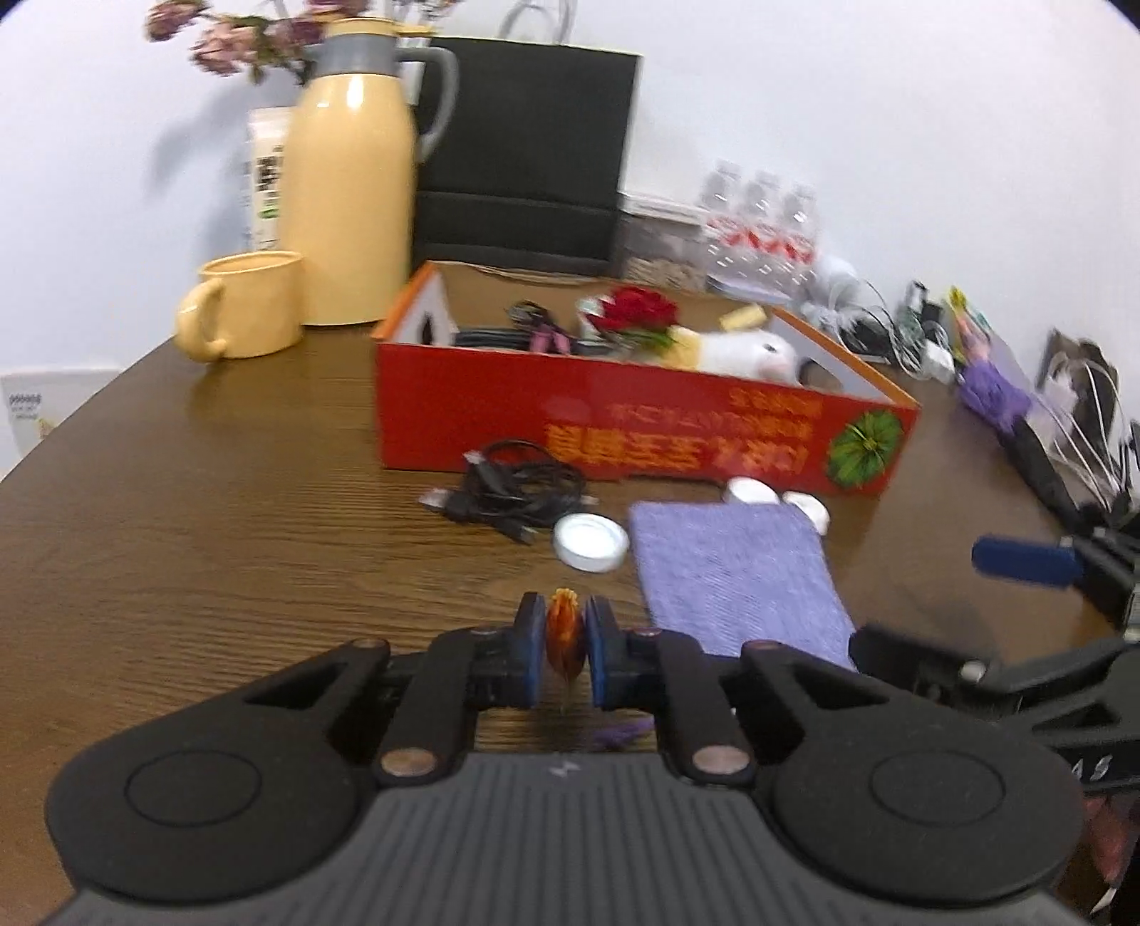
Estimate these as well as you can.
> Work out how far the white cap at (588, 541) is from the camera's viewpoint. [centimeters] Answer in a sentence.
Seen from the camera, the white cap at (588, 541) lies at a depth of 23.2cm.
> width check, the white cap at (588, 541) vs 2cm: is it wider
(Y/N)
Y
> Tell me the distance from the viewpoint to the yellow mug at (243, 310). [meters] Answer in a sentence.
The estimated depth of the yellow mug at (243, 310) from the camera is 0.362m.
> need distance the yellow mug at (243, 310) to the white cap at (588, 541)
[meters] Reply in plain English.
Straight-line distance, the yellow mug at (243, 310) to the white cap at (588, 541): 0.344m.
